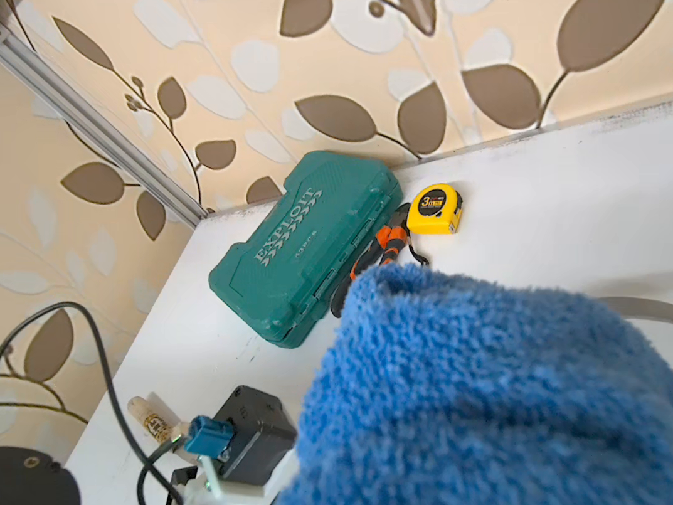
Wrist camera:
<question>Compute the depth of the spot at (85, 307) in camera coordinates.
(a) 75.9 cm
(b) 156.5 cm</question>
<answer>a</answer>
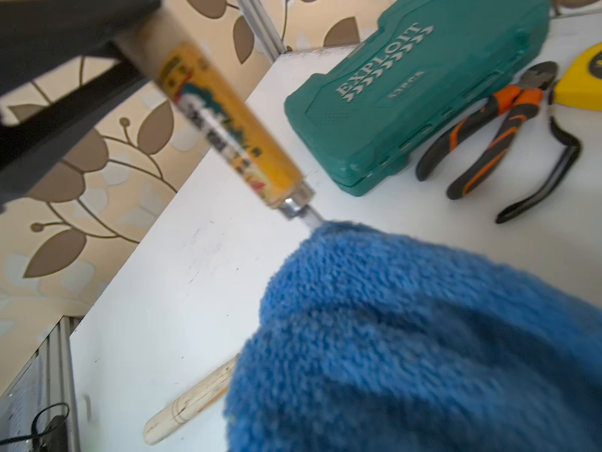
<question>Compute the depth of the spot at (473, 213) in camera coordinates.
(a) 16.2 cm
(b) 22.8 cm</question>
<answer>b</answer>
